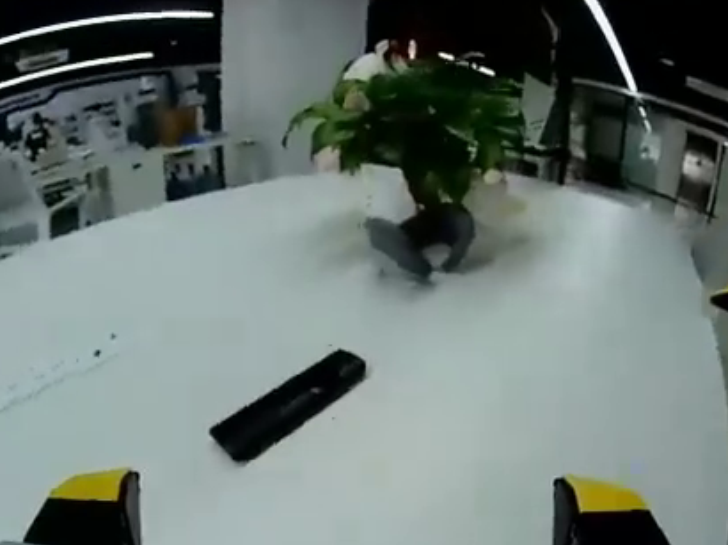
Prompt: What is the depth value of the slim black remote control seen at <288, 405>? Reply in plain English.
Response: That's 280 mm.

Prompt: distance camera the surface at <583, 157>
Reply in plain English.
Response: 4995 mm.

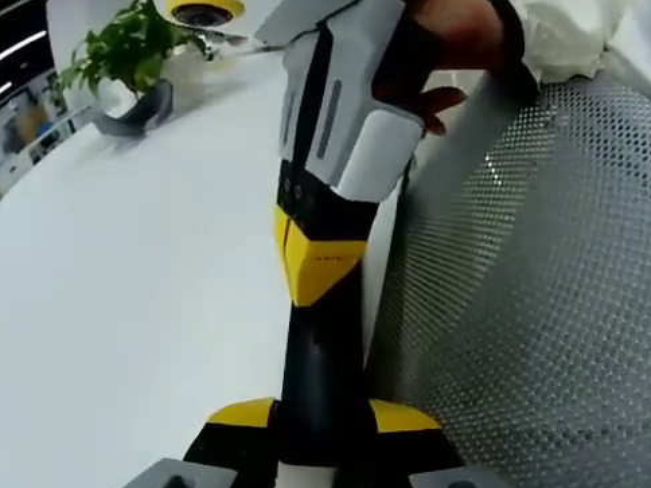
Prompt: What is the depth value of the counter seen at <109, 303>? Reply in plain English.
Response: That's 164 mm.

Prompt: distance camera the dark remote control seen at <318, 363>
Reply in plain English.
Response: 109 mm.

